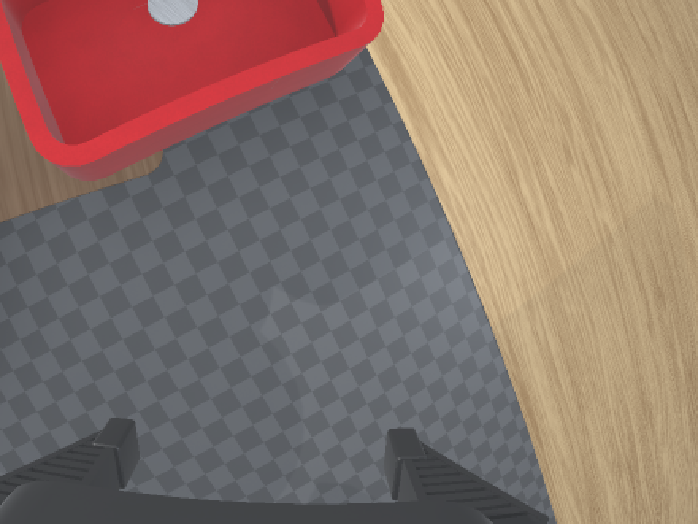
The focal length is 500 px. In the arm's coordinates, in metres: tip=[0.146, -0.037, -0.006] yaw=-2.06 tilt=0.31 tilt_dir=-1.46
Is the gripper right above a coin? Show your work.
Coin: at (172, 2)
Spot straight below the gripper: (238, 405)
Gap right in the picture ~ -0.032 m
Gap up in the picture ~ 0.154 m
Picture right, in the arm's axes = (cos(yaw), sin(yaw)) = (cos(-2.06), sin(-2.06)) = (-0.470, -0.883)
Picture up, in the arm's axes = (-sin(yaw), cos(yaw)) = (0.883, -0.470)
Move = gap right * picture right + gap up * picture up = -0.032 * (-0.470, -0.883) + 0.154 * (0.883, -0.470) = (0.151, -0.044) m
Goal = tip + move = (0.146, -0.037) + (0.151, -0.044) = (0.297, -0.081) m
Distance to move = sqrt(0.151**2 + (-0.044)**2) = 0.157 m
Lined up (within 0.02 m)? 0.157 >= 0.02, so no
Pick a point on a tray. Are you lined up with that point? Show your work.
Tray: at (134, 62)
Spot straight below the gripper: (238, 405)
Gap right in the picture ~ -0.044 m
Gap up in the picture ~ 0.129 m
Picture right, in the arm's axes = (cos(yaw), sin(yaw)) = (cos(-2.06), sin(-2.06)) = (-0.470, -0.883)
Picture up, in the arm's axes = (-sin(yaw), cos(yaw)) = (0.883, -0.470)
Move = gap right * picture right + gap up * picture up = -0.044 * (-0.470, -0.883) + 0.129 * (0.883, -0.470) = (0.135, -0.022) m
Goal = tip + move = (0.146, -0.037) + (0.135, -0.022) = (0.281, -0.059) m
Distance to move = sqrt(0.135**2 + (-0.022)**2) = 0.137 m
Lined up (within 0.02 m)? 0.137 >= 0.02, so no
